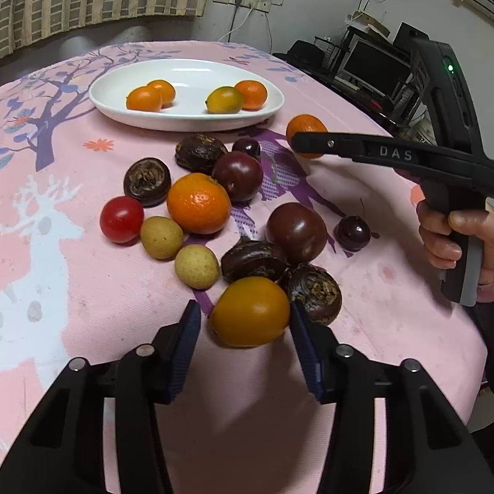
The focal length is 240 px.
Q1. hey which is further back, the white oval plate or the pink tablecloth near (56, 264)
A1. The white oval plate

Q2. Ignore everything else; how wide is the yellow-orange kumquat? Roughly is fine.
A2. About 4 cm

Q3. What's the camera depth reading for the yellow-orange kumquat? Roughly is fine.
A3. About 11 cm

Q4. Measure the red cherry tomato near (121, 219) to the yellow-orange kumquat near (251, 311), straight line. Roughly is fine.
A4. About 9 cm

